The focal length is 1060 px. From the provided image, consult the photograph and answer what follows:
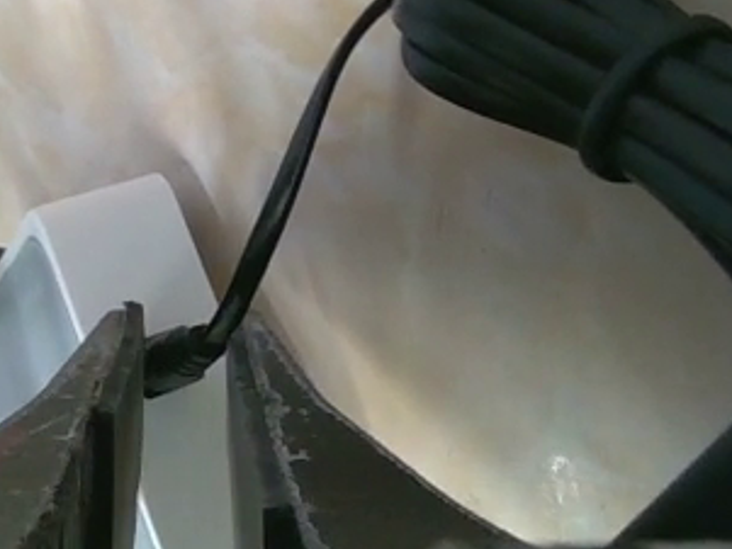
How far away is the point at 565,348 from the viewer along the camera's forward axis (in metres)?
0.124

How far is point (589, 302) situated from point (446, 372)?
0.097 feet

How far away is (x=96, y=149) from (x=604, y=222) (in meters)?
0.110

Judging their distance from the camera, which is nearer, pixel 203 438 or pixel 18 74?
pixel 203 438

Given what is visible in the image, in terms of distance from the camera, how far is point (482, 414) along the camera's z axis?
0.140 m

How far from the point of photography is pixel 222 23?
0.470ft

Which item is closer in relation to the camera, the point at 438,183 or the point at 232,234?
the point at 438,183

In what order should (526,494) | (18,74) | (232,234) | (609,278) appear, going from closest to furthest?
(609,278) < (526,494) < (232,234) < (18,74)

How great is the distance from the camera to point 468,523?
0.082 meters

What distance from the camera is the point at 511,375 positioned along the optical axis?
0.132 m

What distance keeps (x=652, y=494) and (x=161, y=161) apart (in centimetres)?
9.3

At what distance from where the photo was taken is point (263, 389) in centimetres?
10.9

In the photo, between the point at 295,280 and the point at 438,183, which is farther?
the point at 295,280

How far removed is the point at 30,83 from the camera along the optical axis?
0.200m

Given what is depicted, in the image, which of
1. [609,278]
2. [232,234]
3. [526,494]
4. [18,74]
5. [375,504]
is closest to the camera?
[375,504]

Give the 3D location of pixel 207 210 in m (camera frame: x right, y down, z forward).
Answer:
(-0.026, -0.010, 0.169)

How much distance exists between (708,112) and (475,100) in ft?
0.075

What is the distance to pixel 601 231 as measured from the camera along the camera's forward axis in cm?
11.2

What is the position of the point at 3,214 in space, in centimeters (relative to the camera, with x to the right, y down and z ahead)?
(-8.7, -1.4, 24.3)

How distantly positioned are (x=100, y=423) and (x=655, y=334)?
0.057 metres

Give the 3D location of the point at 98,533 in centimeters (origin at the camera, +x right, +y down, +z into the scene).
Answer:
(-2.0, 2.0, 7.9)

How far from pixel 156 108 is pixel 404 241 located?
54 mm

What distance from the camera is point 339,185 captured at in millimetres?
141
